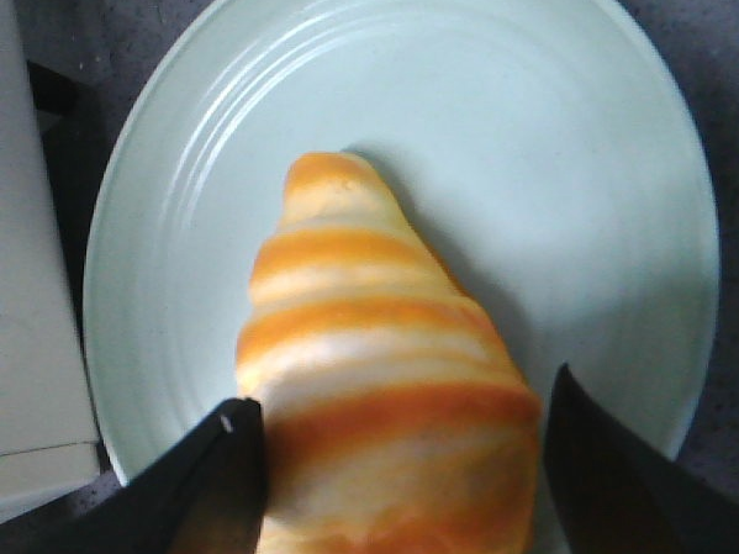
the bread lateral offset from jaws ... left: 1 millimeter
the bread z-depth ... 115 millimeters
